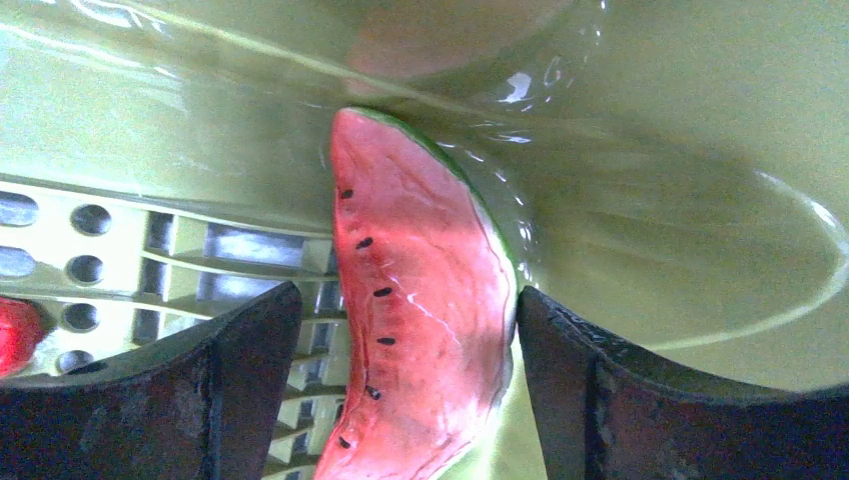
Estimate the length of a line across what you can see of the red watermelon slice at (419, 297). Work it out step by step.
Physical size ~ 5.3 cm
Endpoints: (343, 294), (514, 302)
Size in the image = sqrt((514 - 343)**2 + (302 - 294)**2) = 171 px
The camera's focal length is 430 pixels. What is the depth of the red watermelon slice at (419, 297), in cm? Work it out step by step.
Distance = focal length * physical size / size in the image = 430 * 5.3 / 171 = 13.3 cm
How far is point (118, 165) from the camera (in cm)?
12.8
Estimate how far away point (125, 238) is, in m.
0.13
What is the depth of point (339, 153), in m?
0.13
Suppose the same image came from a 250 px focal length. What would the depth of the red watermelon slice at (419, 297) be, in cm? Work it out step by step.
Distance = focal length * physical size / size in the image = 250 * 5.3 / 171 = 7.7 cm
